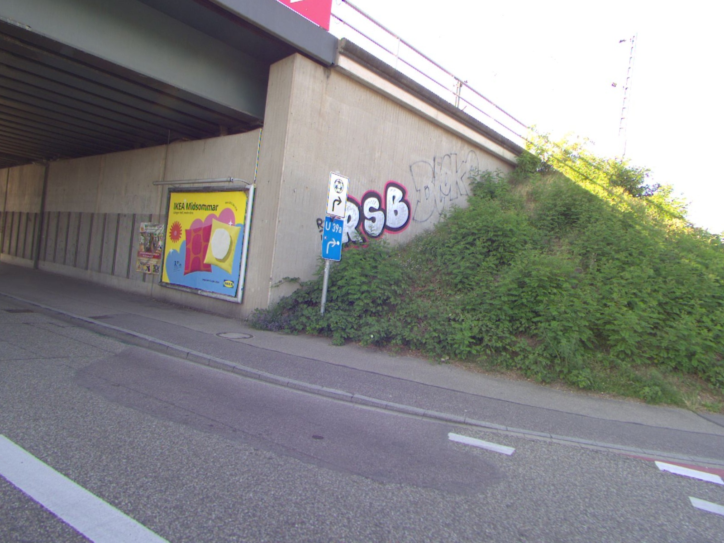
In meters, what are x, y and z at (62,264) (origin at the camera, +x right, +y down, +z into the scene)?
(-11.78, -0.28, 17.95)

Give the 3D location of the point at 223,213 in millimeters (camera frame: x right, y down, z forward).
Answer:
(-3482, -1407, 11422)

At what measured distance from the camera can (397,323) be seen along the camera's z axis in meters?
9.22

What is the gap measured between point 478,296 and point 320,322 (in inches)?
133

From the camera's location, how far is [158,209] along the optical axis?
13780 millimetres

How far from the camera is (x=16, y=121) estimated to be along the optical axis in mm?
15029

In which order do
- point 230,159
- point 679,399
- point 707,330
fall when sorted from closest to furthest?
point 679,399 < point 707,330 < point 230,159

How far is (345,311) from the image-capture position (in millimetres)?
10140

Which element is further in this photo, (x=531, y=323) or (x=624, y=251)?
(x=624, y=251)

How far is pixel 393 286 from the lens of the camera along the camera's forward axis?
10.9 meters

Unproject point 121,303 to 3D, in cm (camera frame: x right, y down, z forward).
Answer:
(-622, 81, 1174)

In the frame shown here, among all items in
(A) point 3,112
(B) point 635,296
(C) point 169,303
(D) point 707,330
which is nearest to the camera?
(D) point 707,330

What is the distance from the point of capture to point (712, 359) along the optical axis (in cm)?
765

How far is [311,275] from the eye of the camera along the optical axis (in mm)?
11024

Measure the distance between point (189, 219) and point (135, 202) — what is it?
3406 mm

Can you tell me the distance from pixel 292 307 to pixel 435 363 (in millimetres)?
4003

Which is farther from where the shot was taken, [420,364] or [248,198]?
[248,198]

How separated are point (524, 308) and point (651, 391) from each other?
2.52 meters

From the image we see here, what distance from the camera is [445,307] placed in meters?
9.59

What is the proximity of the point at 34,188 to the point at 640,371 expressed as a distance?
23867mm

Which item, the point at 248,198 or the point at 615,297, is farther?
the point at 248,198

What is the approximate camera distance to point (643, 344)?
25.9 ft

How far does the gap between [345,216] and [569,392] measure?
574 centimetres
